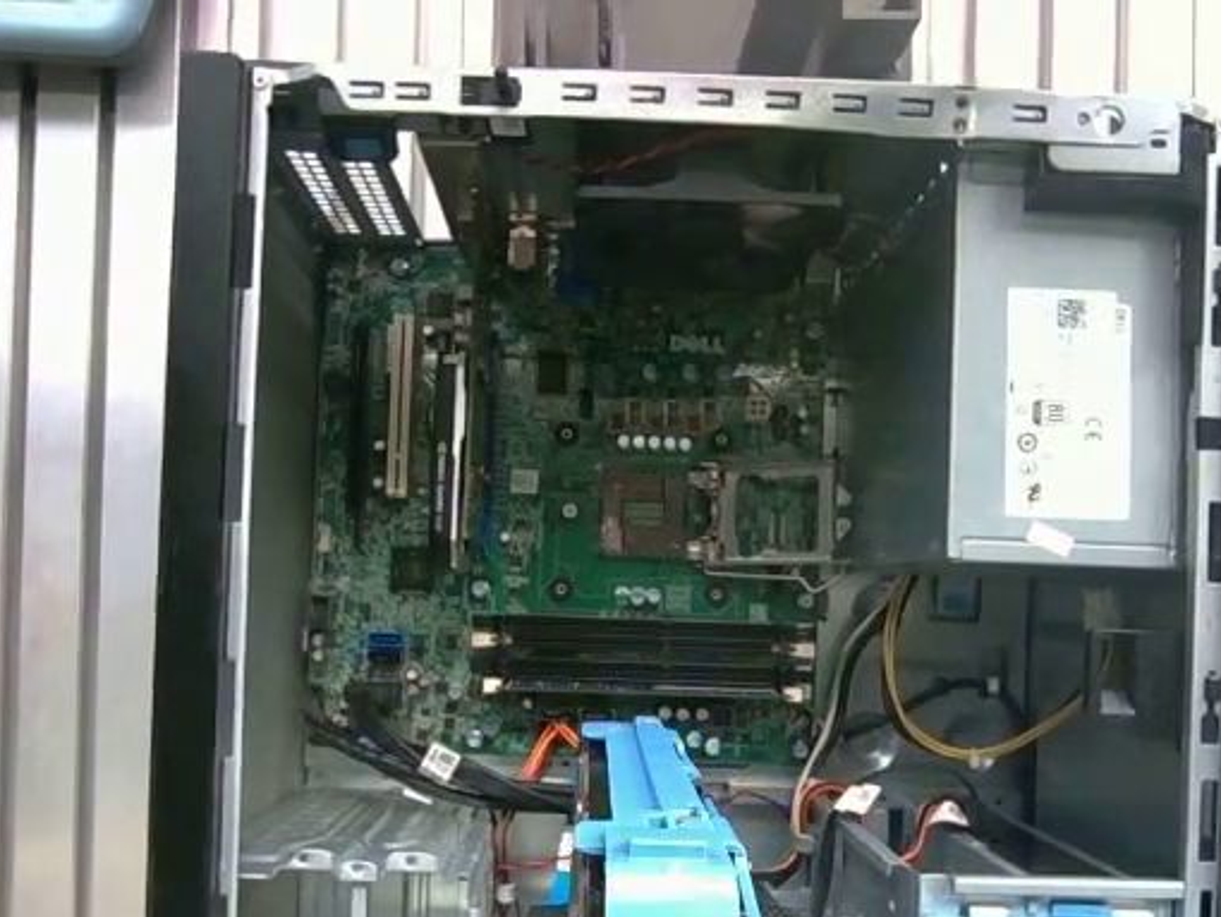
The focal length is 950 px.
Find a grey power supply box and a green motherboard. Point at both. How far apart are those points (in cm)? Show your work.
Grey power supply box: at (1016, 436), depth: about 31.9 cm
Green motherboard: at (568, 480), depth: about 45.8 cm
Difference in the image plane: about 15.4 cm
Depth difference = 45.8 - 31.9 = 13.9 cm
Straight-line distance = sqrt(difference in the image plane^2 + depth difference^2) = sqrt(15.4^2 + 13.9^2) = 20.7 cm
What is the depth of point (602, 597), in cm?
45.7
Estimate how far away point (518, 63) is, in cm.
45.4
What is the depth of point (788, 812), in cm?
46.0
